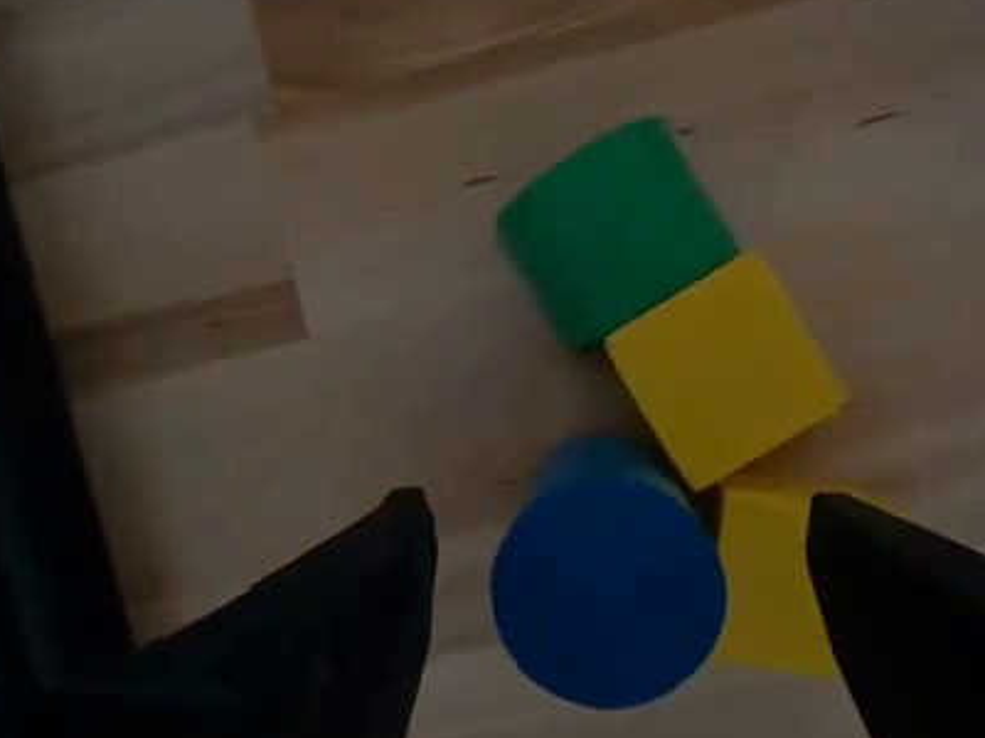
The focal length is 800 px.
Quick check: fingertips to the green block, along the approach axis, how far?
Answer: 0.032m.
Relative to my fingertips, how far to the side is the blue cylinder at <609, 584>?
Answer: Left: 0.004m.
how much do we translate the arm in the plane at right angles to the fingers to target the green block
Answer: Left: 0.002m, up: 0.037m.
